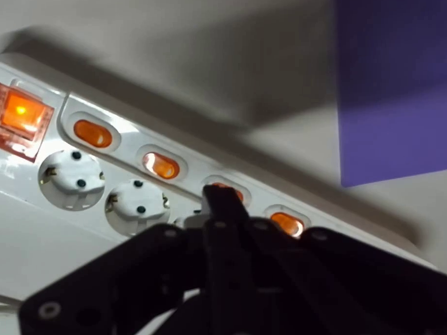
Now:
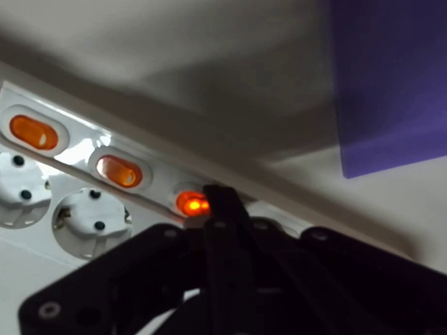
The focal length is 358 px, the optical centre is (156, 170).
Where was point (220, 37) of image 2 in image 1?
[245, 53]
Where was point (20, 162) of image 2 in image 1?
[78, 157]
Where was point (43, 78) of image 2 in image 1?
[95, 86]
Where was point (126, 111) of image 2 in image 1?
[163, 114]
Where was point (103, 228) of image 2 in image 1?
[144, 212]
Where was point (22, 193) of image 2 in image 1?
[78, 181]
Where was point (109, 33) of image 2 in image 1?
[151, 50]
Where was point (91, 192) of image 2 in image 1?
[135, 181]
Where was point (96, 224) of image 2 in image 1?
[138, 208]
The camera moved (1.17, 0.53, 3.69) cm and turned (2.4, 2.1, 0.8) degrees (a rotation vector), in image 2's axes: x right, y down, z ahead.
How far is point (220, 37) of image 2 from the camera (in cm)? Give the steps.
In image 1: (245, 53)
Lens distortion: small
With the camera's turn undone = (245, 53) rotated by (-2.4, -2.1, -0.8) degrees = (229, 69)
Parallax in y = 69 − 37 = 32 px
Pixels from centre = 69 − 170 = -101 px
Depth = (focal length × move down − pixels from centre × move ahead) ÷ parallax = (358 × 0.53 − (-101) × 3.69) ÷ 32 = (189.74 − (-372.69)) ÷ 32 = 562.43 ÷ 32 = 17.6 cm
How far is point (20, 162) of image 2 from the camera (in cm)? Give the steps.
In image 1: (78, 157)
Lens distortion: small
With the camera's turn undone = (78, 157) rotated by (-2.4, -2.1, -0.8) degrees = (64, 173)
Parallax in x = 64 − 20 = 44 px
Pixels from centre = 64 − 156 = -92 px
Depth = (focal length × move right − pixels from centre × move ahead) ÷ parallax = (358 × 1.17 − (-92) × 3.69) ÷ 44 = (418.86 − (-339.48)) ÷ 44 = 758.34 ÷ 44 = 17.2 cm
